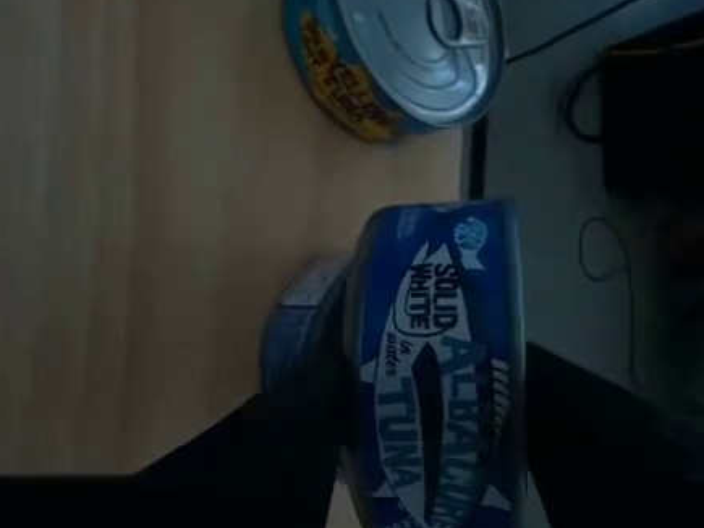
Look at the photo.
**Question:** Camera-to-point at (x=596, y=140) range? A rough figure will do.
**Answer:** 2.00 metres

**Question:** dist the point at (x=698, y=281) to the point at (x=479, y=489)? A rough figure will do.
**Answer:** 2.64 metres

**Question:** So how far away from us is the point at (x=288, y=464) in this picture? A rough figure will do.
**Answer:** 0.07 metres

**Question:** How much distance separates the camera from the point at (x=698, y=281)? A rough figure will do.
**Answer:** 2.25 metres

**Question:** Estimate the depth separation of the point at (x=50, y=255) relative to the point at (x=479, y=489). A rough figure will do.
**Answer:** 0.06 metres

**Question:** Find the depth of the point at (x=246, y=408). A rough figure will do.
**Answer:** 0.07 metres

**Question:** Any idea how far the point at (x=70, y=52) is from the point at (x=596, y=140)? A rough figure will do.
**Answer:** 2.16 metres

